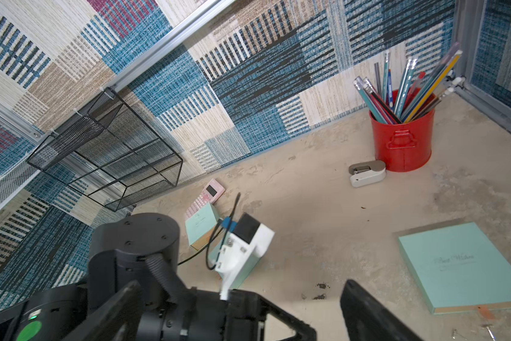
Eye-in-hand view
Measured at the fingertips, my distance to the closed mint box at (462, 267) is 13.3 inches.
